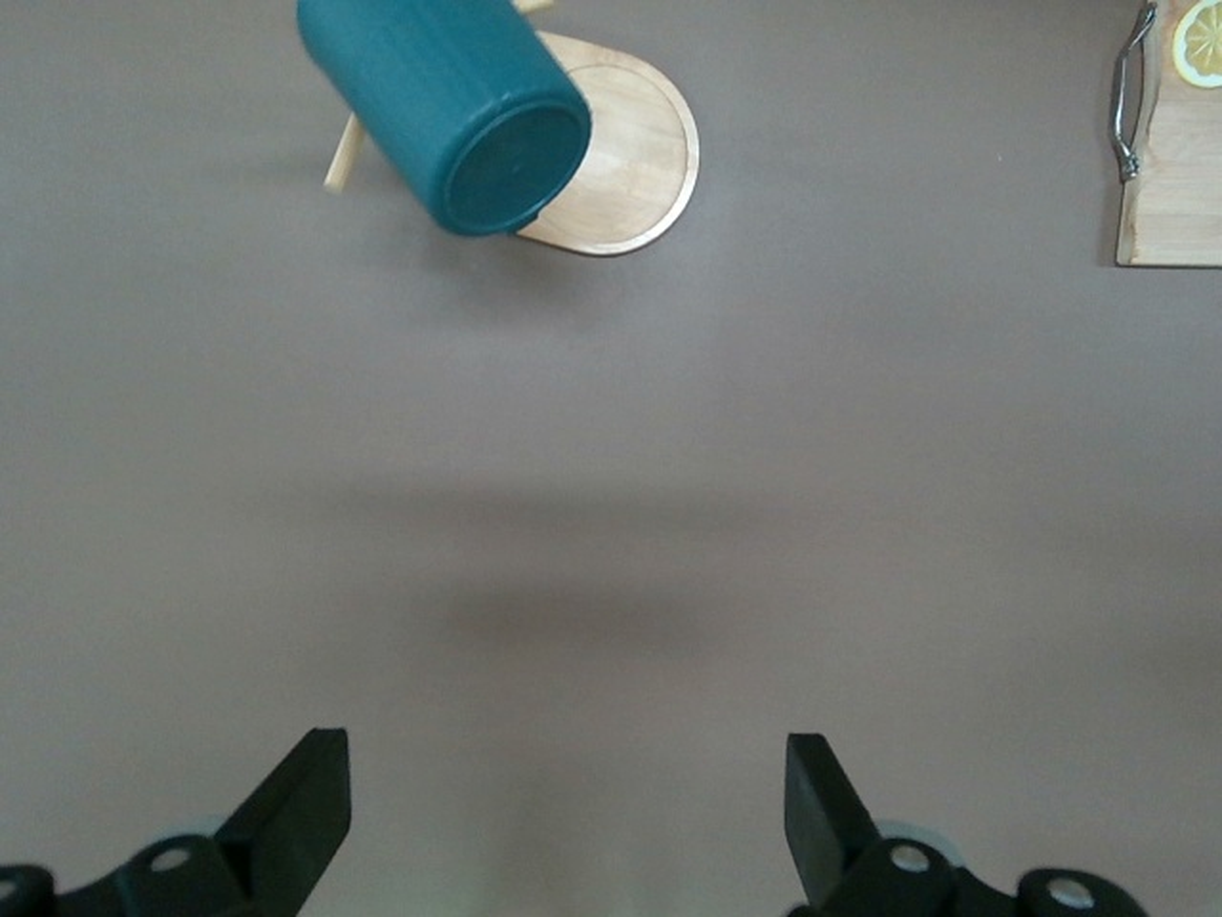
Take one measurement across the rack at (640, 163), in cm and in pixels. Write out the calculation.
Actual size ≈ 13.6 cm
Opposite edges: (601, 254), (624, 53)
Size in pixels = √((624 − 601)² + (254 − 53)²) = 202 px
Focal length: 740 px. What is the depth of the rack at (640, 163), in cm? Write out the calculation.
Distance from the camera = focal length × actual size / size in pixels = 740 × 13.6 / 202 = 49.8 cm
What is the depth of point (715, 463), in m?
0.570
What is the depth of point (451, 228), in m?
0.301
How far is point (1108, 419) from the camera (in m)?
0.579
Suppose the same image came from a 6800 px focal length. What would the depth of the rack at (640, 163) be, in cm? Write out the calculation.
Distance from the camera = focal length × actual size / size in pixels = 6800 × 13.6 / 202 = 457.8 cm
